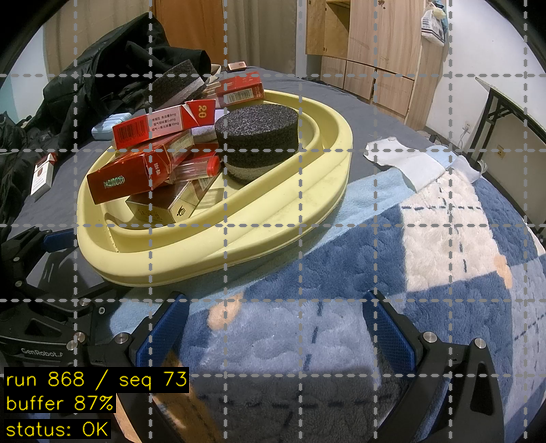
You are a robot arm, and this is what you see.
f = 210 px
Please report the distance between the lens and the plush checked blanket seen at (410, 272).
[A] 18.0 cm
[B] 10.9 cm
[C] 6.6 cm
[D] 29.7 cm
[B] 10.9 cm
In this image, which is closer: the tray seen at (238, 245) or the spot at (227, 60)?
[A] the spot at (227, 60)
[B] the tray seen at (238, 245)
[B] the tray seen at (238, 245)
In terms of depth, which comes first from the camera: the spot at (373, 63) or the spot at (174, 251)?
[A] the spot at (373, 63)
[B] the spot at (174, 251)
[B] the spot at (174, 251)
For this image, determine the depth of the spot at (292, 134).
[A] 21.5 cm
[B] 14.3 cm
[B] 14.3 cm
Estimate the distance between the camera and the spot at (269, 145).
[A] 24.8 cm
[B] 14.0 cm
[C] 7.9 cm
[B] 14.0 cm
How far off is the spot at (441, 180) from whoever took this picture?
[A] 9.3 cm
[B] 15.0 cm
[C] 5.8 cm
[B] 15.0 cm
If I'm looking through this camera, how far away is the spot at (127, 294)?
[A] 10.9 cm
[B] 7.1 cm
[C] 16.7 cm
[A] 10.9 cm
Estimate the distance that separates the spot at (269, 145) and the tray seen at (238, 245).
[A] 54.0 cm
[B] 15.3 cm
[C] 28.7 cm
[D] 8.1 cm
[D] 8.1 cm
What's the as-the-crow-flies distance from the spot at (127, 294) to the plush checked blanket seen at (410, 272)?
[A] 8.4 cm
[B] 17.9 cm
[B] 17.9 cm
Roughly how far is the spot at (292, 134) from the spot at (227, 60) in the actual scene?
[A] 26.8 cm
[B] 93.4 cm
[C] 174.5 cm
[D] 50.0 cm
[C] 174.5 cm
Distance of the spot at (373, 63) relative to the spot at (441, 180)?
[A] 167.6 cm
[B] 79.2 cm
[A] 167.6 cm
